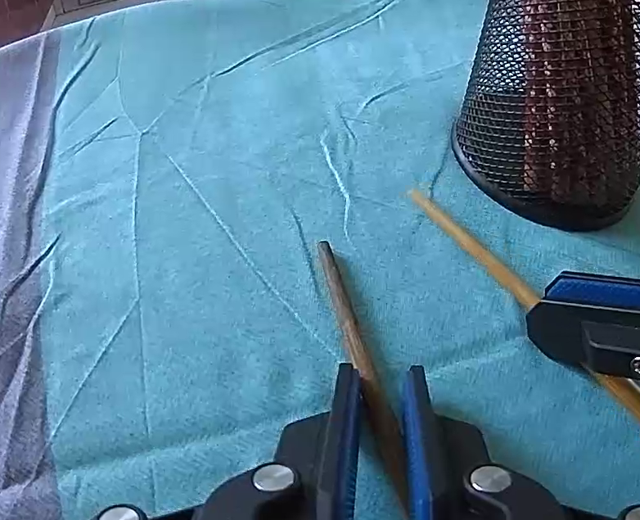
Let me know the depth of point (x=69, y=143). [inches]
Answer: 7.3
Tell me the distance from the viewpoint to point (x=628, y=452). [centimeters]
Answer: 11.4
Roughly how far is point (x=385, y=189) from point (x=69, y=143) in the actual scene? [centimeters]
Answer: 12.9
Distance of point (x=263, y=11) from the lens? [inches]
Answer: 9.8
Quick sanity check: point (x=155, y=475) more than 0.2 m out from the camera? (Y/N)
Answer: N
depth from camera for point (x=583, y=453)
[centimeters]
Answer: 11.5
